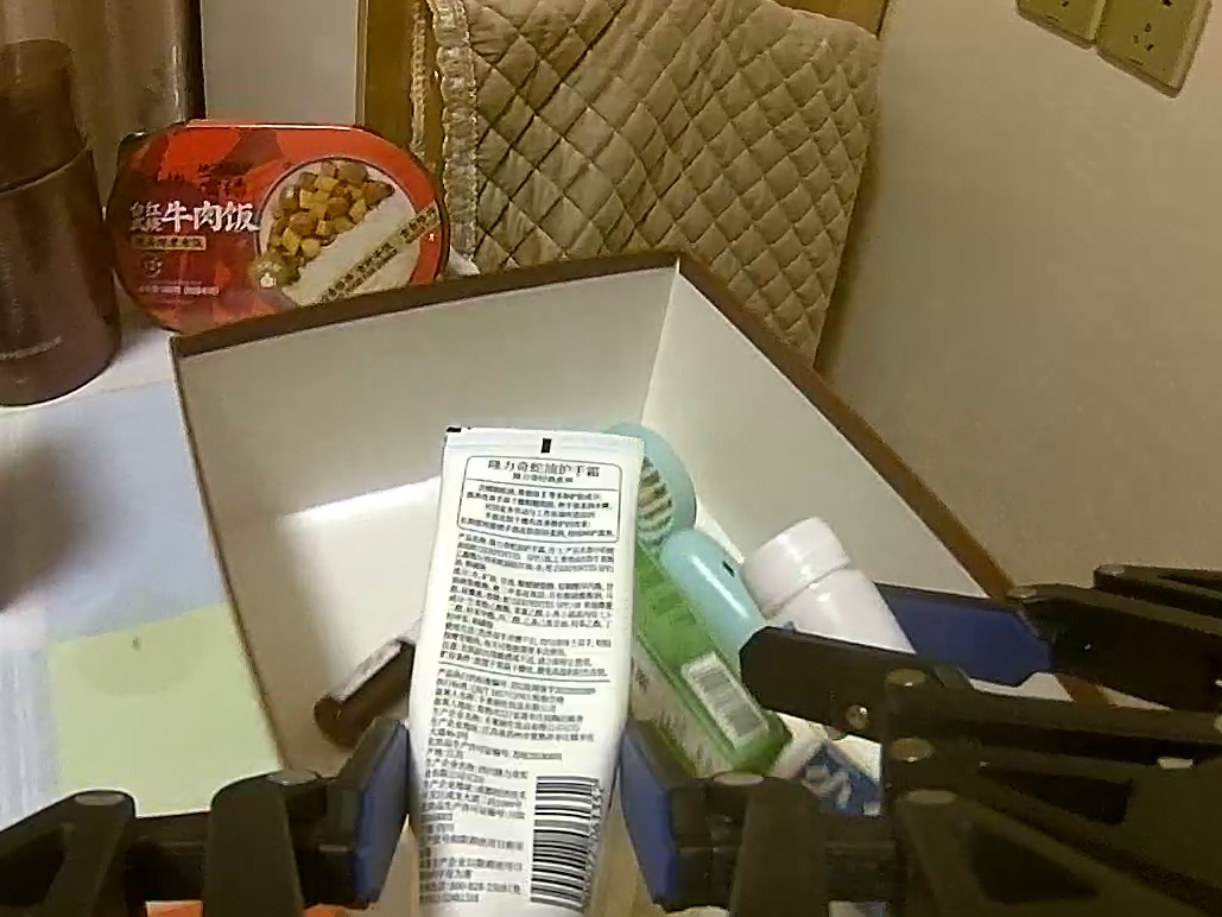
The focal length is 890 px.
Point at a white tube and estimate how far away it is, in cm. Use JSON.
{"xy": [519, 678], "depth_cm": 15.4}
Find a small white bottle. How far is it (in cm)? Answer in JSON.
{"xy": [803, 581], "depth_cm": 18.5}
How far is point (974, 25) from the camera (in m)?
0.610
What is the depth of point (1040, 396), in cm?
68.3
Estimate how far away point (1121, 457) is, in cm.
62.0
